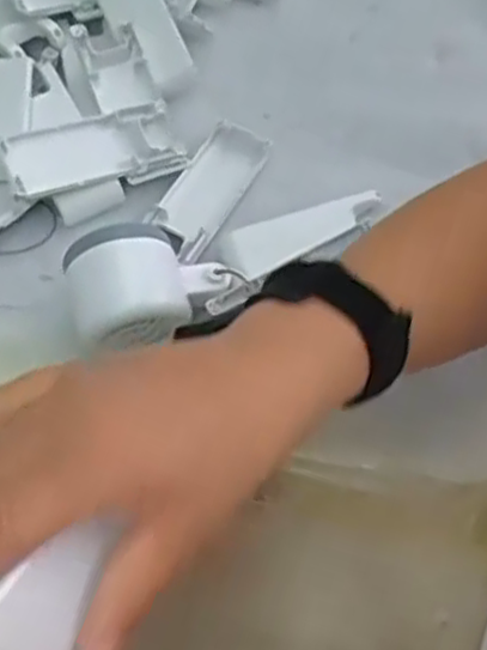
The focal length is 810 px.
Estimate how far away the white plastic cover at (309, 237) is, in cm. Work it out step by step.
Edges: (223, 257), (381, 204)
Physical span ~ 9.9 cm
Apparent span = sqrt((381 - 223)**2 + (257 - 204)**2) = 167 px
Depth = focal length * physical span / apparent span = 810 * 9.9 / 167 = 48.0 cm
